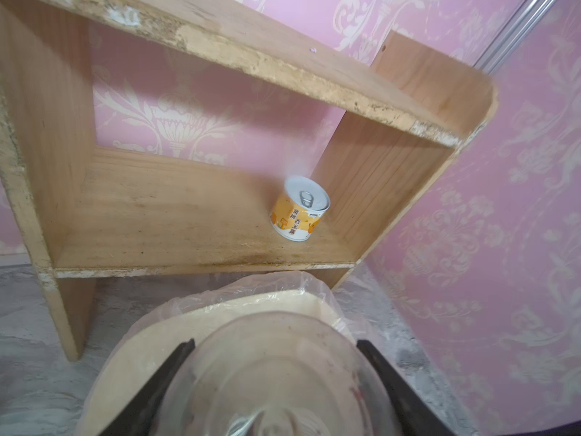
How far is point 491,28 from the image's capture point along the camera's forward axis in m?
0.52

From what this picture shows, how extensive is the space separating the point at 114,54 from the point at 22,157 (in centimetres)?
21.1

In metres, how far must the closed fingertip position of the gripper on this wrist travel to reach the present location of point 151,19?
0.16

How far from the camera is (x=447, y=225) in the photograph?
0.66m

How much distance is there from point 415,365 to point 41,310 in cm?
73.6

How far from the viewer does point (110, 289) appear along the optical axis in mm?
413

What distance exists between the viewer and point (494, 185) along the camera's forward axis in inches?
22.80

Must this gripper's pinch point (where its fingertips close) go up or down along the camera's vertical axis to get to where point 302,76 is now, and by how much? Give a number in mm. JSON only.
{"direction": "up", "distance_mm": 141}

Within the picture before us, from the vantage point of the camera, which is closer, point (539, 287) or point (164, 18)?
point (164, 18)

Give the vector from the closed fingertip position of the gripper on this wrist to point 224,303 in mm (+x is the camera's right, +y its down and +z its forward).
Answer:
(-50, 18, 108)

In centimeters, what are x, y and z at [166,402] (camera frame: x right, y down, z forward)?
(-3.5, 4.8, 6.7)

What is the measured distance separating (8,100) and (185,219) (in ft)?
0.65

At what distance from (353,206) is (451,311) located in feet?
1.50

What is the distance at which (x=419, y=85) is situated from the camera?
32.2 cm

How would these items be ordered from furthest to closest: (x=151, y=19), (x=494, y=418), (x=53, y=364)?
(x=494, y=418) → (x=53, y=364) → (x=151, y=19)

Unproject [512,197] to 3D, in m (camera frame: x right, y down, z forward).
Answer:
(0.475, -0.043, 0.556)

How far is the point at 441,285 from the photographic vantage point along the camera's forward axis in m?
0.67

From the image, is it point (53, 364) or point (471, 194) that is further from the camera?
point (471, 194)

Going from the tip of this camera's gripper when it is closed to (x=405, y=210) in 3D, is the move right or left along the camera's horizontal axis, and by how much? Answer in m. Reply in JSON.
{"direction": "right", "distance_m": 0.158}

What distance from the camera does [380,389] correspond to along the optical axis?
7.6 centimetres

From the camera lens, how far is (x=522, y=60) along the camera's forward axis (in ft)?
1.76

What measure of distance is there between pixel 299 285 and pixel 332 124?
36.9 centimetres

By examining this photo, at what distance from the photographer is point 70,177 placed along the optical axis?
0.772ft

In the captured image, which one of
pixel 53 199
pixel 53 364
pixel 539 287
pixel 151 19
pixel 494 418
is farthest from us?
pixel 494 418

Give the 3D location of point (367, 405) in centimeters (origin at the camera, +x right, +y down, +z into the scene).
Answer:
(2.0, 4.6, 6.7)

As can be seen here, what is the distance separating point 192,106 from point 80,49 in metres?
0.15

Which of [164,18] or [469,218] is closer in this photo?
[164,18]
